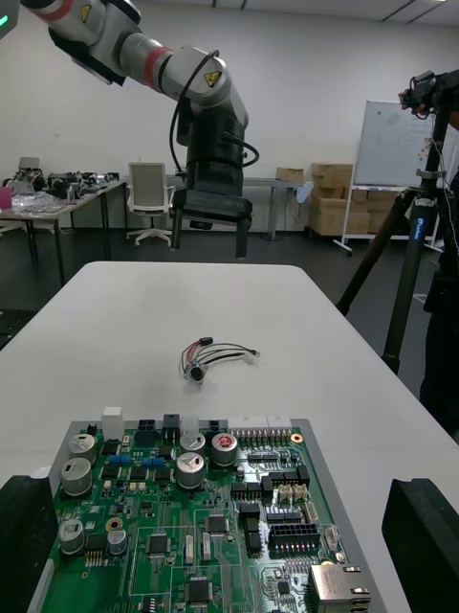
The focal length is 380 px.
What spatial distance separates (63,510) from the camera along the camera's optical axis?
0.223 metres

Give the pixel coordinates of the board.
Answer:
(192, 517)

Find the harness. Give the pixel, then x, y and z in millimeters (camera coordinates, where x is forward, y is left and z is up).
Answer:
(216, 356), at (696, 14, -91)

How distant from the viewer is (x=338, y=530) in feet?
0.720

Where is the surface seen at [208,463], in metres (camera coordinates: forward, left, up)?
(0.261, 0.011, -0.108)

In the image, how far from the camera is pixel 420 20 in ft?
14.106

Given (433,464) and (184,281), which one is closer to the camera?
(433,464)

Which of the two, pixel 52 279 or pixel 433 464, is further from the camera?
pixel 52 279

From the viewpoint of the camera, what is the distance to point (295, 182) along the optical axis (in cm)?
474.9

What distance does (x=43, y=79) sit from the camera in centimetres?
418.9

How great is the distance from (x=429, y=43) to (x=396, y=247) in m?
2.428

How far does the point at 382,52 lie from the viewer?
4418 millimetres

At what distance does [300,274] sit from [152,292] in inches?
19.23

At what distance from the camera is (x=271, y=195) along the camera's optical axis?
16.295ft

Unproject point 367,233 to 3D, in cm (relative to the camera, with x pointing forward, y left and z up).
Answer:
(486.8, -186.3, 96.4)

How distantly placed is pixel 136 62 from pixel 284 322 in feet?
1.868

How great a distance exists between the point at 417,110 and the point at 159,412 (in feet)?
3.363

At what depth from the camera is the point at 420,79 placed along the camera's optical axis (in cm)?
99.7

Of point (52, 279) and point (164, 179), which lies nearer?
point (52, 279)
